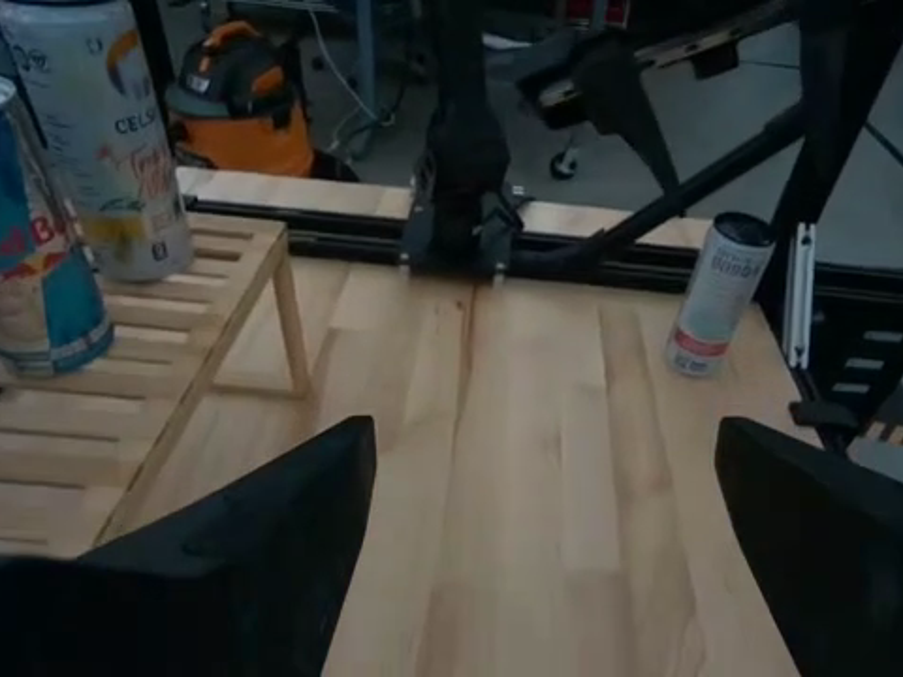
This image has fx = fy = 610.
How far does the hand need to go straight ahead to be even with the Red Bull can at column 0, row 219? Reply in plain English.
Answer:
6.2 inches in the pointing direction.
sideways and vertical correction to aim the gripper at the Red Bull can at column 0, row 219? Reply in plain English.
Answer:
Correction is 8.7 inches to the left and 0.7 inches up.
